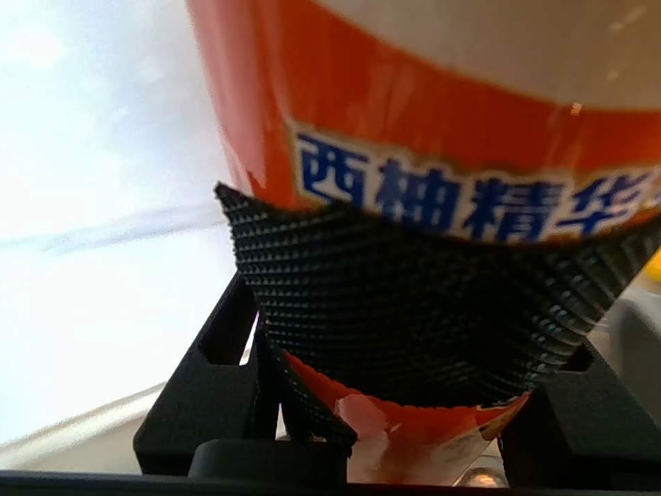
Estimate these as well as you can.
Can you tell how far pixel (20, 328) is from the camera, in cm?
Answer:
I'd estimate 44.2 cm.
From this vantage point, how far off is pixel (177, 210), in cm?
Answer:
Somewhere near 40.5 cm.
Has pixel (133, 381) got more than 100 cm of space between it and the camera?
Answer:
no
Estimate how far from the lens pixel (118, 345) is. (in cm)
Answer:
Pixel (118, 345) sits about 50.7 cm away.
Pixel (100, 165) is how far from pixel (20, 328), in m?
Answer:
Roughly 0.208 m in a straight line.
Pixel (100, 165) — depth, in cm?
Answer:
Close to 35.6 cm.
